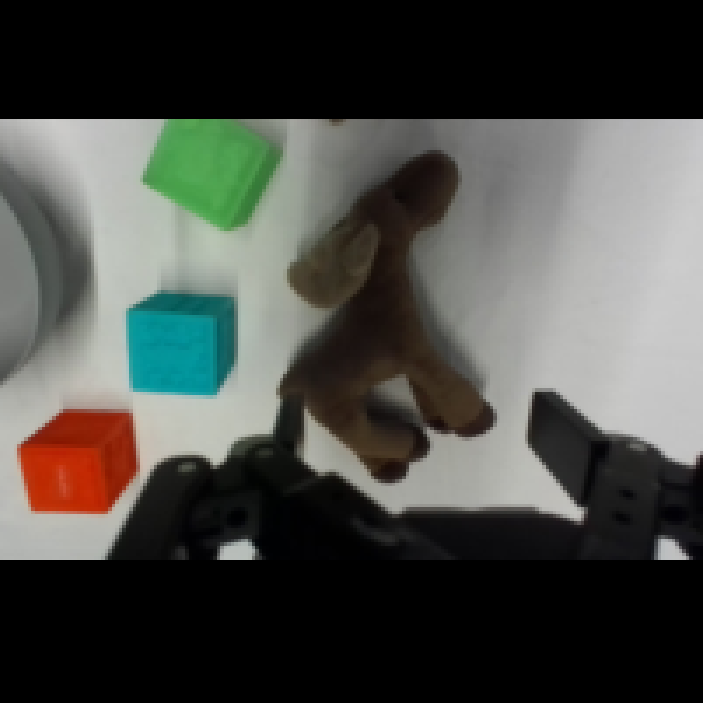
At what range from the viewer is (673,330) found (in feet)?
1.032

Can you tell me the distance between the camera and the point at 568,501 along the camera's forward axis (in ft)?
1.193

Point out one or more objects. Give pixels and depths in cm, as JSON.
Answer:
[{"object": "dark brown toy deer", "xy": [379, 341], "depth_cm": 26.1}, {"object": "white table", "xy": [617, 246], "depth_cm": 29.5}, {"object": "small round grey bowl", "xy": [5, 281], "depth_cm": 30.1}]

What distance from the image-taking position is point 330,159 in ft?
0.906

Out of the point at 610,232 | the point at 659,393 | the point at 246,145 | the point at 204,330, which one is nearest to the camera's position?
the point at 246,145

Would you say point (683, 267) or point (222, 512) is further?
point (683, 267)

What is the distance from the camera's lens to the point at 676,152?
276 millimetres

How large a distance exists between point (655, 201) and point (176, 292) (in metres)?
0.337

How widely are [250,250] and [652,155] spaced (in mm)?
274

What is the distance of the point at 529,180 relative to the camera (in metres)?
0.282

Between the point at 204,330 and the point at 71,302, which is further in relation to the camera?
the point at 71,302

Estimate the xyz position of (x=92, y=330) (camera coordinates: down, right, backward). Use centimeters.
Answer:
(-1.6, -19.4, -31.4)

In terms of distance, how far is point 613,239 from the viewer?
0.294 m

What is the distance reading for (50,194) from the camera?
0.282 metres

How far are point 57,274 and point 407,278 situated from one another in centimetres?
22.4

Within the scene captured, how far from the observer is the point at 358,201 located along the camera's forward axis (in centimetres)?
25.0

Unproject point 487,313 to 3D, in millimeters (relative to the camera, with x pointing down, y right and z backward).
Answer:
(-28, 99, -310)

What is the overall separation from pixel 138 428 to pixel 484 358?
28.0 centimetres
